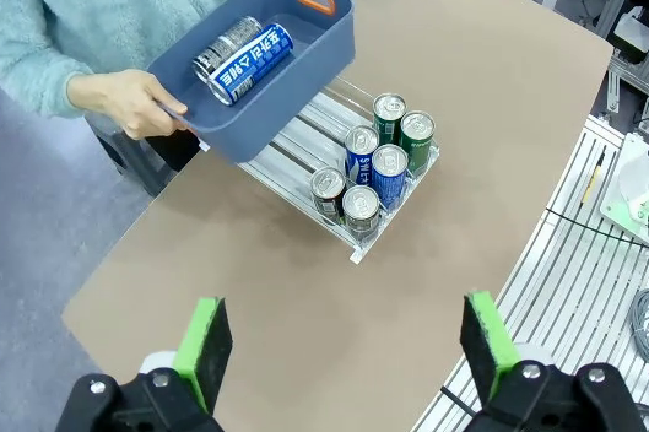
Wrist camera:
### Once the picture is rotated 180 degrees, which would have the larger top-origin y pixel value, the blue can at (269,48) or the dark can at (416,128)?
the blue can

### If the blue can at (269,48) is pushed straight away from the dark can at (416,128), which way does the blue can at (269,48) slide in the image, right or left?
left

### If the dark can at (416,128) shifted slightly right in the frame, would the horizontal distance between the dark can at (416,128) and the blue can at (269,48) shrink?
no

